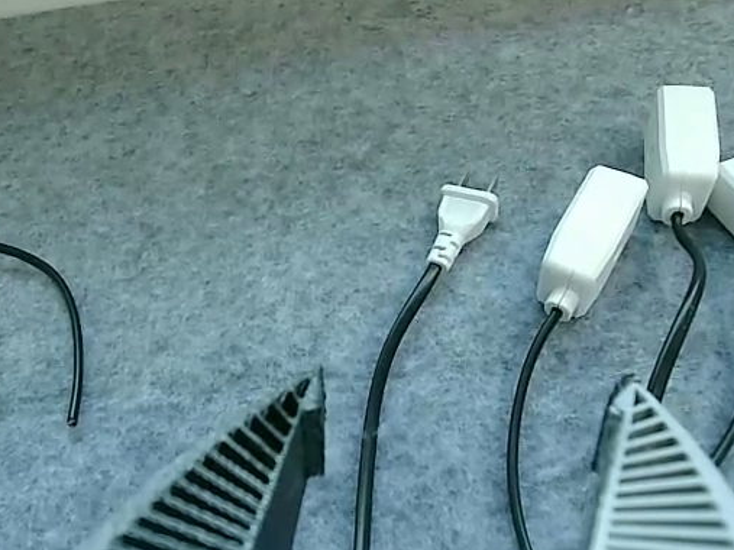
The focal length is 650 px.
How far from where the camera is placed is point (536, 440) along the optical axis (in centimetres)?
20.4

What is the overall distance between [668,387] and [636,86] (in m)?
0.15

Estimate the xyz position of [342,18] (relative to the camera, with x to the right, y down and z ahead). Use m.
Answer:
(-0.014, -0.142, 0.367)

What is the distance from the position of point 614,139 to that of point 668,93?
0.102 feet

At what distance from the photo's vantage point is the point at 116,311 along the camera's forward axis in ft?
0.85

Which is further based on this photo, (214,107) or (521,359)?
(214,107)

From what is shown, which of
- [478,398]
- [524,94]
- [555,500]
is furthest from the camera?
[524,94]

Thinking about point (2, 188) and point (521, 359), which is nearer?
point (521, 359)

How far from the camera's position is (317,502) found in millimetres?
200

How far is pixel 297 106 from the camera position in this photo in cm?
32.5

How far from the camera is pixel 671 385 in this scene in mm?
210

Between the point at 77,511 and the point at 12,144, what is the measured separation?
0.21 meters

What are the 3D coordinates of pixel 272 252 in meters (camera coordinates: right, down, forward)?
(-0.039, -0.009, 0.267)

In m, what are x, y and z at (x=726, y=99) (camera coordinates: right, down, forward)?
(0.155, -0.076, 0.289)

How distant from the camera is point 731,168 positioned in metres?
0.24

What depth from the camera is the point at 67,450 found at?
0.22 m

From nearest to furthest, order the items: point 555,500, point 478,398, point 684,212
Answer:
point 555,500, point 478,398, point 684,212

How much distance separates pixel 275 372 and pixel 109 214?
0.12 metres

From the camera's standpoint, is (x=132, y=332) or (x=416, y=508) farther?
(x=132, y=332)

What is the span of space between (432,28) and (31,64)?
0.756 feet

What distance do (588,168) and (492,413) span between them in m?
0.12

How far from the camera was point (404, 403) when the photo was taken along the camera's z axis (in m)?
0.22

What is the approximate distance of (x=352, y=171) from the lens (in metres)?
0.29
